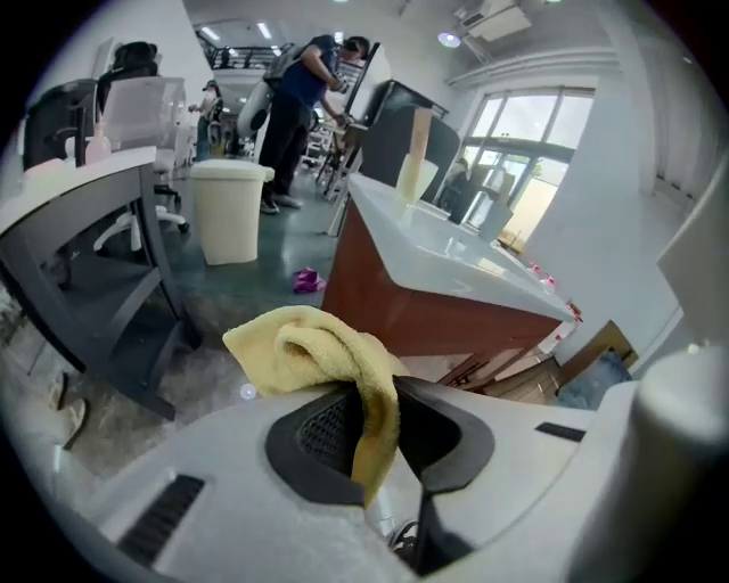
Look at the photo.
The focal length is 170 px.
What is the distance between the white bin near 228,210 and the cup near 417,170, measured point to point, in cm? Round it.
About 65 centimeters.
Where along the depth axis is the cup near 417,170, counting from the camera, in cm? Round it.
About 33 centimeters.
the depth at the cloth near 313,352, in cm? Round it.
About 8 centimeters.
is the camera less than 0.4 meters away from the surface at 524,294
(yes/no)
Yes.
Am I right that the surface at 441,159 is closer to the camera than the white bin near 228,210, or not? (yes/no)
No.
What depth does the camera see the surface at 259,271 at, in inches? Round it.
About 27 inches.
